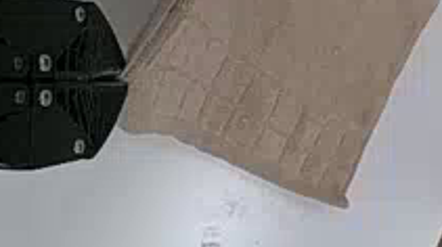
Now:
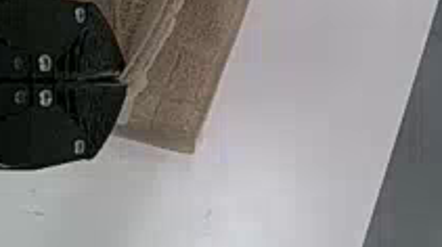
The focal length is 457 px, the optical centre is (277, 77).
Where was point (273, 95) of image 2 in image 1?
[396, 171]
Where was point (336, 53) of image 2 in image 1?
[437, 138]
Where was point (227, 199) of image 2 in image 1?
[358, 245]
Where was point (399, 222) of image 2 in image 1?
hidden
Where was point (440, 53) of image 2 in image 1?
hidden
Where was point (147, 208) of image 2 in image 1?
out of view
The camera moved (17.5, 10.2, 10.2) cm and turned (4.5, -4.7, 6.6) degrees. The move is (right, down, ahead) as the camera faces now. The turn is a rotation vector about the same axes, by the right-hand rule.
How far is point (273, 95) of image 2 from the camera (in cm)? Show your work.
Same point in image 1: (396, 171)
Lens distortion: small
With the camera's turn undone = (396, 171) rotated by (-4.5, 4.7, -6.6) degrees = (452, 195)
Disparity in x = 452 - 273 = 179 px
Pixels from centre = 452 - 277 = 175 px
Depth = (focal length × move right - pixels from centre × move ahead) / disparity = (457 × 17.5 - 175 × 10.2) / 179 = (7997.5 - 1785) / 179 = 6212.5 / 179 = 34.7 cm
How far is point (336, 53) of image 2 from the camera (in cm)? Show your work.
Same point in image 1: (437, 138)
Lens distortion: small
With the camera's turn undone = (437, 138) rotated by (-4.5, 4.7, -6.6) degrees = (491, 156)
Disparity in x = 491 - 336 = 155 px
Pixels from centre = 491 - 277 = 214 px
Depth = (focal length × move right - pixels from centre × move ahead) / disparity = (457 × 17.5 - 214 × 10.2) / 155 = (7997.5 - 2182.8) / 155 = 5814.7 / 155 = 37.5 cm
